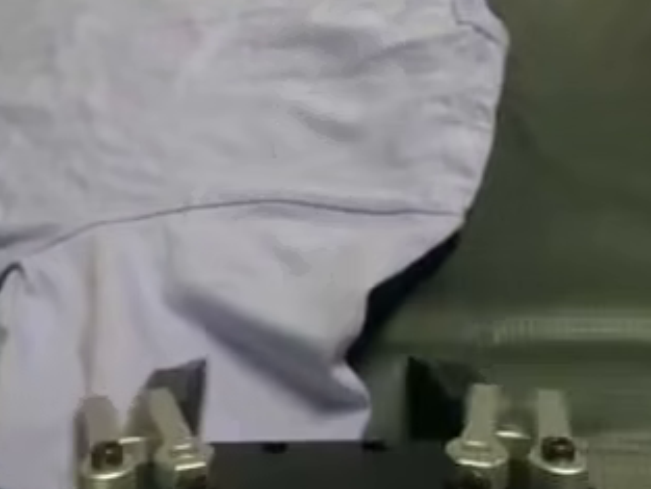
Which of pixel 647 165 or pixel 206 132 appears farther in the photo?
pixel 206 132

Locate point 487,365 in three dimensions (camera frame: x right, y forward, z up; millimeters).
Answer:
(54, 236, -40)

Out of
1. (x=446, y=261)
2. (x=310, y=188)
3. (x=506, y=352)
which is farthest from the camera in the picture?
(x=310, y=188)

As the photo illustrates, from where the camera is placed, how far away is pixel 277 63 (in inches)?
14.52

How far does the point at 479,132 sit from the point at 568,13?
3.92 inches

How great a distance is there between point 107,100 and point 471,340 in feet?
0.810

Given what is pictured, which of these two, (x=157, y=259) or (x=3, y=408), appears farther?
(x=157, y=259)

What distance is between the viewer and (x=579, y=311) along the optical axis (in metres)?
0.244

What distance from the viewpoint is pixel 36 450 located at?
0.833ft

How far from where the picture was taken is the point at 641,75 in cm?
31.4

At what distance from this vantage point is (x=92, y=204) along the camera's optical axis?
12.67 inches

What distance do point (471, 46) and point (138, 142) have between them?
177 millimetres

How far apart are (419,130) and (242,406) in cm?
14.7

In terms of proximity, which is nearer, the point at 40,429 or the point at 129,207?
the point at 40,429

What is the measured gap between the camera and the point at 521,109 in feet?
1.031

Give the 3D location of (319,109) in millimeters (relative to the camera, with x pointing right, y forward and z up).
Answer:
(-4, 337, 67)

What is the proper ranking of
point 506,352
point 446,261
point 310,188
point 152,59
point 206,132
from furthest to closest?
point 152,59 > point 206,132 > point 310,188 > point 446,261 > point 506,352

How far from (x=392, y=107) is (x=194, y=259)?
0.122 metres

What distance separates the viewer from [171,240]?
29.1 centimetres

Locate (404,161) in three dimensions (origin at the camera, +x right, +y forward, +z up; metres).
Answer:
(0.034, 0.303, 0.037)

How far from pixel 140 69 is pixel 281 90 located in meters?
0.096

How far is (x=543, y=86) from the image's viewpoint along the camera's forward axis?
32.1 cm

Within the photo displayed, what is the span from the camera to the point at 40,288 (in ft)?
0.932
